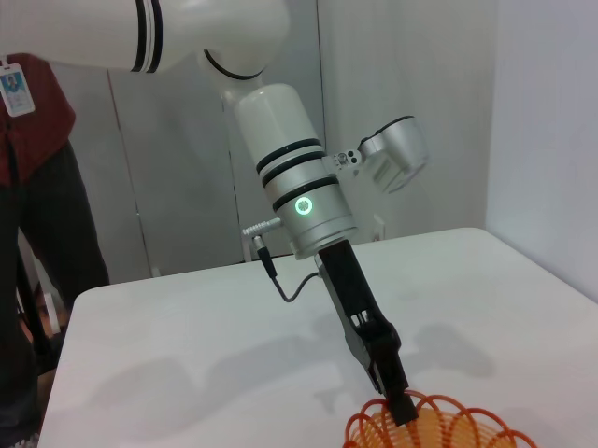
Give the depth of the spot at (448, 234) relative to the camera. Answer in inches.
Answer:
~34.1in
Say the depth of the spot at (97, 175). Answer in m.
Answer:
~2.042m
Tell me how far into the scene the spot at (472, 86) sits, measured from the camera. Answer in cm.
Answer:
~115.6cm
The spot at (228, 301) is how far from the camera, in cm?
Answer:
~70.6cm
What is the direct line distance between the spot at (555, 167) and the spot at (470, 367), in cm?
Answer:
~29.3cm
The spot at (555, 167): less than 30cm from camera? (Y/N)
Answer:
N
